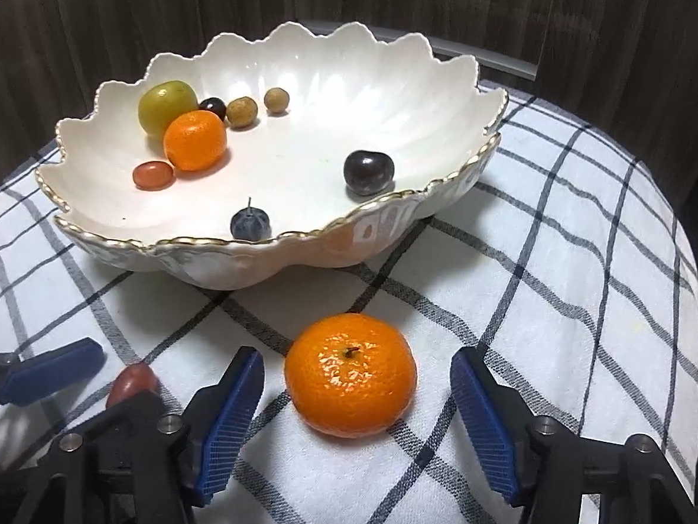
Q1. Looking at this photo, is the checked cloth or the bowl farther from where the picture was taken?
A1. checked cloth

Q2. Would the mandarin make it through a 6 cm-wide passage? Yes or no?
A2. Yes.

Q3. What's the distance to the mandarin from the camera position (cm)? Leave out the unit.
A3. 10.9

